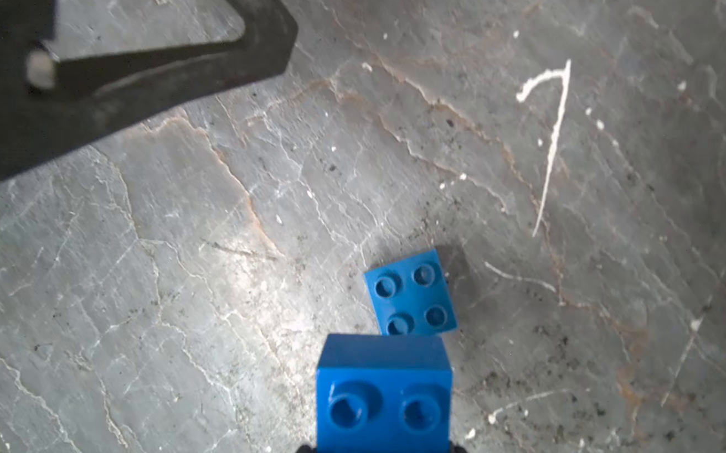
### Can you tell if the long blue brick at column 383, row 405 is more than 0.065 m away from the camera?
Yes

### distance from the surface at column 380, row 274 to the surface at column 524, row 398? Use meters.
0.085 m

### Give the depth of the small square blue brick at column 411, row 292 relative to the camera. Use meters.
0.148 m

